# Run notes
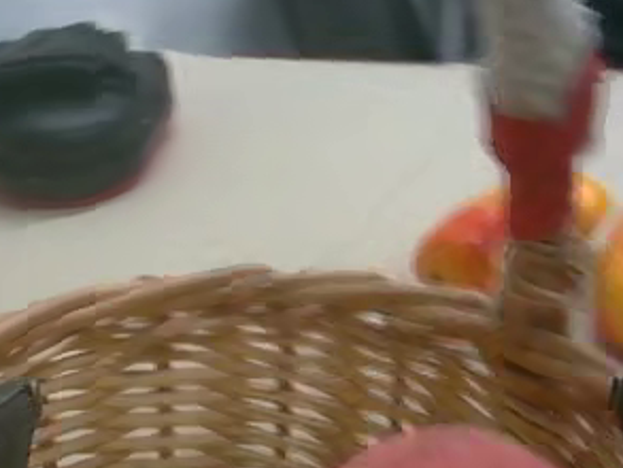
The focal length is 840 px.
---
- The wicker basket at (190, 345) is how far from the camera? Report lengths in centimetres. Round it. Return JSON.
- {"result_cm": 23}
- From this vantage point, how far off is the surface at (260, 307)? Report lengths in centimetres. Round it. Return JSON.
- {"result_cm": 22}
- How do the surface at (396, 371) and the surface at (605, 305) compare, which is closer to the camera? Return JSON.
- {"result": "surface at (396, 371)"}
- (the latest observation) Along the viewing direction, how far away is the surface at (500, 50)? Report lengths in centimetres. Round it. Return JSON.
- {"result_cm": 16}
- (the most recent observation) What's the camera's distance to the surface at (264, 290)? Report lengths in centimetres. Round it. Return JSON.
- {"result_cm": 22}
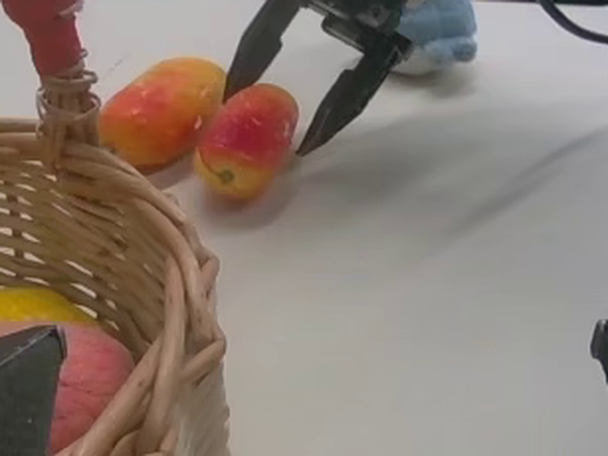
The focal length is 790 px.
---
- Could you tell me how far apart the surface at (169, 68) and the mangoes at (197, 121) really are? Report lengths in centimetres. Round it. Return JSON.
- {"result_cm": 4}
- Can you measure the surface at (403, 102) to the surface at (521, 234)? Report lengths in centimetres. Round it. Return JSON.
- {"result_cm": 17}
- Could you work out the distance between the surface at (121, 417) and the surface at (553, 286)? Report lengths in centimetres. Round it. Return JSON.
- {"result_cm": 27}
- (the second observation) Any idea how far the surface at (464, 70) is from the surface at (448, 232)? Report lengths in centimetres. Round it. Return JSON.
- {"result_cm": 23}
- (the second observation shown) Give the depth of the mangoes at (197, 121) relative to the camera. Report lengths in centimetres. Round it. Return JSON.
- {"result_cm": 44}
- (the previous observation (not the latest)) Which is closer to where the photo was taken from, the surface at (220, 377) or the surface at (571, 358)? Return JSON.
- {"result": "surface at (571, 358)"}
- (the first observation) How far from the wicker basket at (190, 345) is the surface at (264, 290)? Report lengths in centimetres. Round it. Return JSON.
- {"result_cm": 3}
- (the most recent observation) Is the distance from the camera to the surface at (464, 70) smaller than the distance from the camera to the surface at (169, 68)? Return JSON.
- {"result": false}
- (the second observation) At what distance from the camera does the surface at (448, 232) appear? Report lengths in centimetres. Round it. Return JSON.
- {"result_cm": 41}
